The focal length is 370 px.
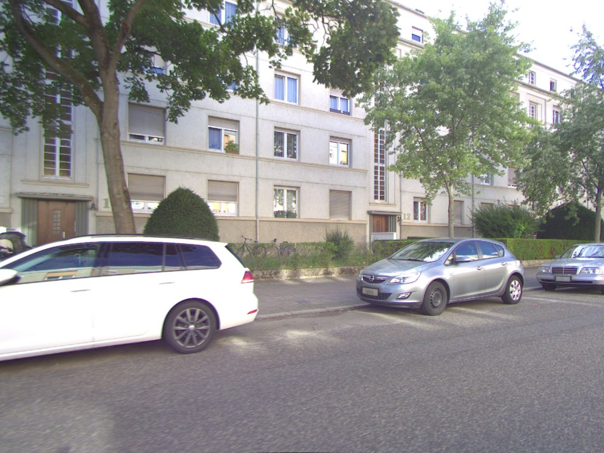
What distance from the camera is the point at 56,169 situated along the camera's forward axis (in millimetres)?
15288

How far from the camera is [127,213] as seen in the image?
8.80 meters

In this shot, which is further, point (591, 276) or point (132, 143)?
point (132, 143)

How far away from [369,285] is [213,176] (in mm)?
12909

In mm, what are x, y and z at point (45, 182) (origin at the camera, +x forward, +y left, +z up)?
(14804, 10308, 1688)

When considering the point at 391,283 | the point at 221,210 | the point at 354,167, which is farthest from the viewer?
the point at 354,167

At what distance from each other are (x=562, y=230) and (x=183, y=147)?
24.8m

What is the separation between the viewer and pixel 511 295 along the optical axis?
8.57 metres

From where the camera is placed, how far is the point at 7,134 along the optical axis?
14.1m

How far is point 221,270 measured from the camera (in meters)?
4.99

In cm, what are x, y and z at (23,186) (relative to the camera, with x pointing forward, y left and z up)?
(1410, 1064, 147)

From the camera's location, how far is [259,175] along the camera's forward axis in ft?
63.7

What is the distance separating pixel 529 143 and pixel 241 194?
17.0 m

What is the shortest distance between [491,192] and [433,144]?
18482mm

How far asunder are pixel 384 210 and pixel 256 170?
937 centimetres

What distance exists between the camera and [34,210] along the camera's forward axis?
1485 cm

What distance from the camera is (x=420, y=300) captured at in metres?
7.16

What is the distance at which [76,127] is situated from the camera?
50.7 ft

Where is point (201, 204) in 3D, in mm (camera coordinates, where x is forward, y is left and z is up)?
(12722, 3443, 738)

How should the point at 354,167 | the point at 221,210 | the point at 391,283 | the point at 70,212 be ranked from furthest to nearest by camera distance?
the point at 354,167
the point at 221,210
the point at 70,212
the point at 391,283

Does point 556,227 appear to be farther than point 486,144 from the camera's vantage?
Yes

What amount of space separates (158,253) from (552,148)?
23.3m

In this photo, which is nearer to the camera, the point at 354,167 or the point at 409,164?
the point at 409,164
